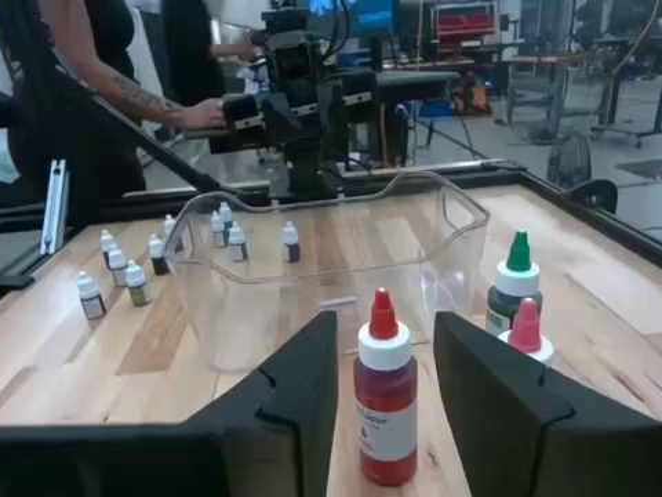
Query: If the green bottle at [517, 276] were shoved straight away from the red bottle at [386, 367], which way would it slide in the camera's view, right or left?
Result: Right.
Query: From the camera's viewpoint, on which side of the green bottle at [517, 276] is the red bottle at [386, 367] not located: left or right?
Result: Right.
